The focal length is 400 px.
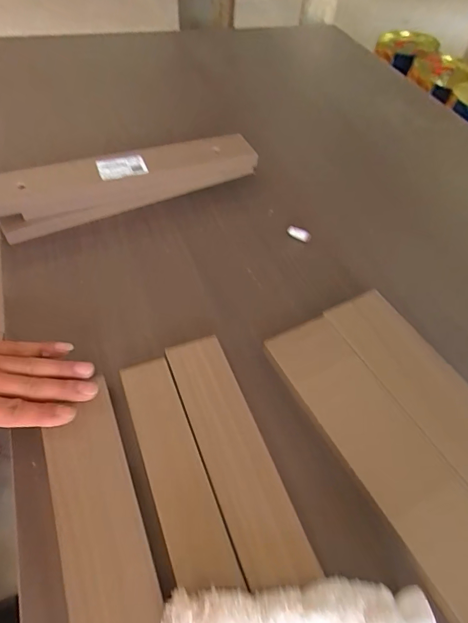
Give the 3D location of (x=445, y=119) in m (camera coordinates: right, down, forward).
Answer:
(0.387, -0.351, 0.732)

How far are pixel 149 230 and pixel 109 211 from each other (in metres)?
0.057

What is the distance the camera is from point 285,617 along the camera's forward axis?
25.7cm

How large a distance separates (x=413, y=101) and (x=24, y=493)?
34.87 inches

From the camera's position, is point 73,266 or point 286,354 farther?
point 73,266

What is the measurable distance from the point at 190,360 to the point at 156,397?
4.9 cm

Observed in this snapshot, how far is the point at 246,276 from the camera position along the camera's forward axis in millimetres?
498

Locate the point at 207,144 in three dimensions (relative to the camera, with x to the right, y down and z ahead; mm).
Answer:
(-38, -245, 586)

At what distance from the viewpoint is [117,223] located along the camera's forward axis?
53.7 cm

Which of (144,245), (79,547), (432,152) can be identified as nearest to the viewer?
(79,547)

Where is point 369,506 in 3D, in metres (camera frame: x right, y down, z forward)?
(0.114, 0.165, 0.336)

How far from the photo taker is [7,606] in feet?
2.460

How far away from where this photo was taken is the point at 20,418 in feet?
1.065

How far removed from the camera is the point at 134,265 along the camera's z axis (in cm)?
50.5

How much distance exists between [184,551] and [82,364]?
0.176 metres

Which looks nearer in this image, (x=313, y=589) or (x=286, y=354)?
(x=313, y=589)

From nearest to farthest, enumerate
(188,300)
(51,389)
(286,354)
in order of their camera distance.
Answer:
(51,389)
(286,354)
(188,300)

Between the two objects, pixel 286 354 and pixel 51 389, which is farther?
pixel 286 354

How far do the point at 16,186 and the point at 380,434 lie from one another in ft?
1.602

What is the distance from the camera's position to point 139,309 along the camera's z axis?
0.461 meters

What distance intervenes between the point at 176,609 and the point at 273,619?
64 mm

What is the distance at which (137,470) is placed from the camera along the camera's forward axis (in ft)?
1.114

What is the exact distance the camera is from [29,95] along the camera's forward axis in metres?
0.954
